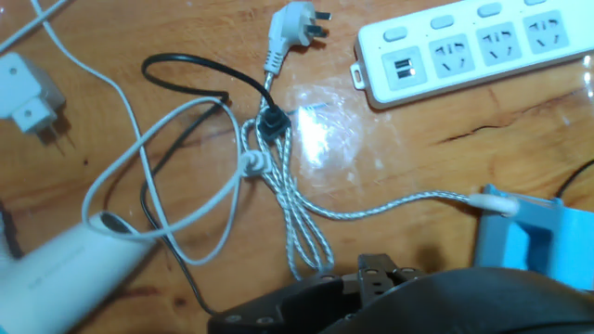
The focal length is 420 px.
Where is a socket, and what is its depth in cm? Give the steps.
Position in the image: (497, 37)
Edge pixels: (481, 49), (517, 38)
Apparent size = sqrt((517 - 481)^2 + (49 - 38)^2) = 38 px
Physical size ≈ 3.2 cm
Distance from the camera = focal length * physical size / apparent size = 420 * 3.2 / 38 = 35.4 cm
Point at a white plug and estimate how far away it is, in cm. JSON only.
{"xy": [32, 97], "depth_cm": 35.6}
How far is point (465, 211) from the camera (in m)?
0.385
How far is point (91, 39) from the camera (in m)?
0.400
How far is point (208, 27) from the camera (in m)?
0.399
